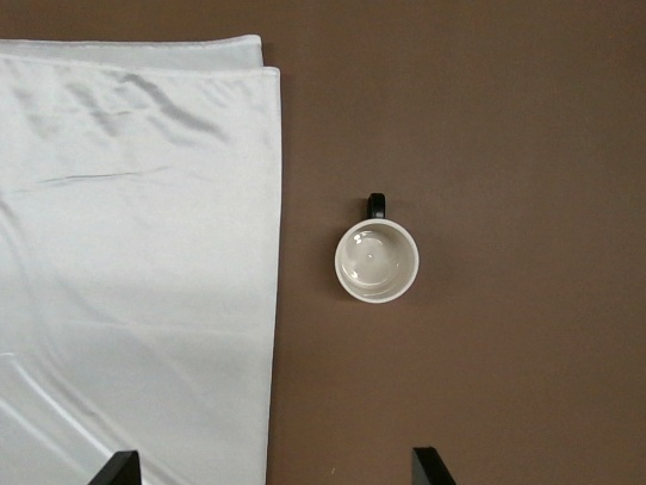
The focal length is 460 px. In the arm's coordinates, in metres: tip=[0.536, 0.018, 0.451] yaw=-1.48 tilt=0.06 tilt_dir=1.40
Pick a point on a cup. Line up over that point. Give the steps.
Cup: at (378, 255)
Going straight down, the gripper lands at: (317, 298)
Offset right in the picture ≈ 0.078 m
Offset up in the picture ≈ 0.057 m
Picture right, in the arm's axes = (cos(yaw), sin(yaw)) = (cos(-1.48), sin(-1.48)) = (0.091, -0.996)
Picture up, in the arm's axes = (-sin(yaw), cos(yaw)) = (0.996, 0.091)
Move = offset right * picture right + offset up * picture up = 0.078 * (0.091, -0.996) + 0.057 * (0.996, 0.091) = (0.064, -0.073) m
Target = tip + move = (0.536, 0.018) + (0.064, -0.073) = (0.600, -0.055) m
Distance to move = sqrt(0.064^2 + (-0.073)^2) = 0.097 m
Lined up to begin with (within 0.02 m)? 0.097 >= 0.02, so no
